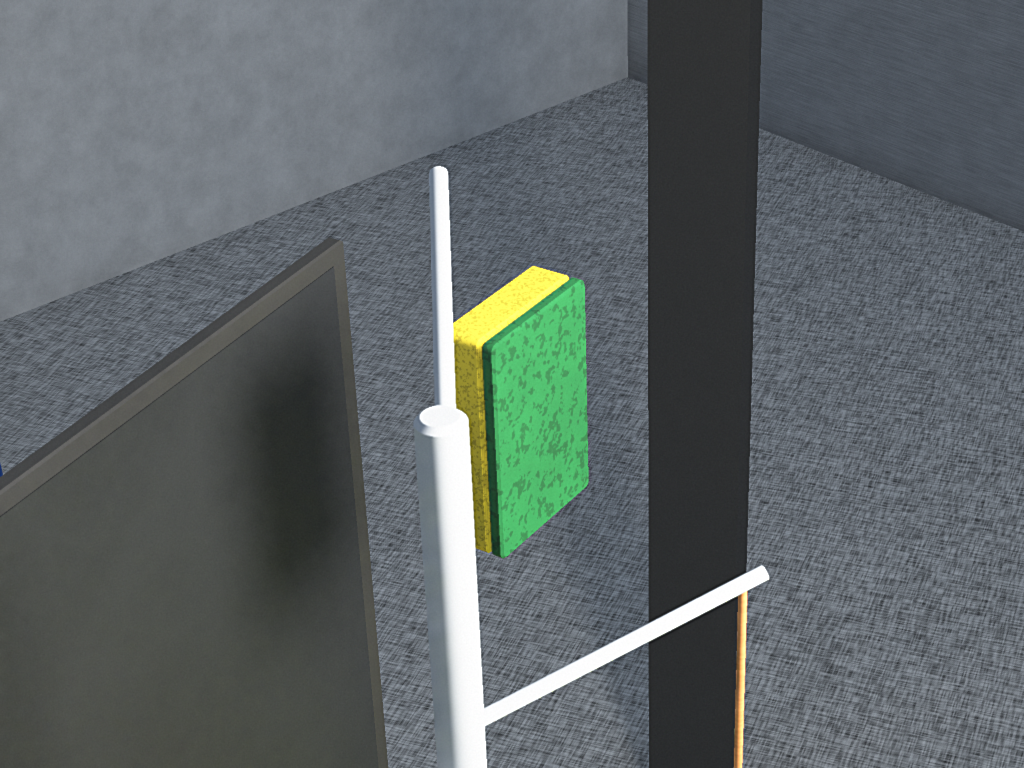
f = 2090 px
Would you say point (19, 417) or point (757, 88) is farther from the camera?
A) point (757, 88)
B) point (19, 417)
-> B
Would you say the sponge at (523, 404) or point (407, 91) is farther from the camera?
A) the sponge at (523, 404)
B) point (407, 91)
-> B
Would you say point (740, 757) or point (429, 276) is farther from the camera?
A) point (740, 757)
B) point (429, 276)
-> B
